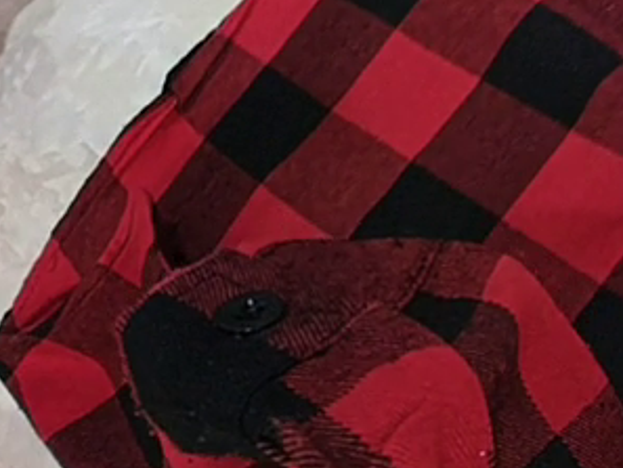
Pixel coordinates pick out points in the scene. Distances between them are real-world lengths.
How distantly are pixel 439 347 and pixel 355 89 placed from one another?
176 mm

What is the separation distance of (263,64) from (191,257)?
0.084 metres

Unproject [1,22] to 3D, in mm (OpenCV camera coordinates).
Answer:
(-193, -122, 397)

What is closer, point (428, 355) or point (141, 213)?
point (428, 355)

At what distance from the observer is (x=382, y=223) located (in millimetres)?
248

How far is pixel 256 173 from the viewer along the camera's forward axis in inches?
10.63

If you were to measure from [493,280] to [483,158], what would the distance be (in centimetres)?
10.8

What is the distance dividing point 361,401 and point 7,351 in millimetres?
235

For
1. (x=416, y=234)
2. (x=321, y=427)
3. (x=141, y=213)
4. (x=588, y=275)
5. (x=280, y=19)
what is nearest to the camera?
(x=321, y=427)

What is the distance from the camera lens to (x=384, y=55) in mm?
266

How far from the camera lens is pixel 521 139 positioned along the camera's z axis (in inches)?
9.38

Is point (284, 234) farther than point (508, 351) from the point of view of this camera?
Yes

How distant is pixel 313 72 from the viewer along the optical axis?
276mm

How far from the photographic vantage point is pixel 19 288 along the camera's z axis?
311mm

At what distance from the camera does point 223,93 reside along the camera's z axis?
11.49 inches

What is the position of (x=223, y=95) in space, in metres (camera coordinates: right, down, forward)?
(-0.037, -0.057, 0.292)

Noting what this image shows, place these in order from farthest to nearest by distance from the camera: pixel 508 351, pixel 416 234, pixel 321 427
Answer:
pixel 416 234 → pixel 508 351 → pixel 321 427

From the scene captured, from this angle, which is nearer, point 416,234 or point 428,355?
point 428,355

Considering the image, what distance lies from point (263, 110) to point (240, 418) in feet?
0.637

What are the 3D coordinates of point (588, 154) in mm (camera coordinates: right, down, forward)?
(92, -26, 226)

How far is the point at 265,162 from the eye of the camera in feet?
0.886

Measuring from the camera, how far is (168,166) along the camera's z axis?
29.2 centimetres

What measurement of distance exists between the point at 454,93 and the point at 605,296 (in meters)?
0.092
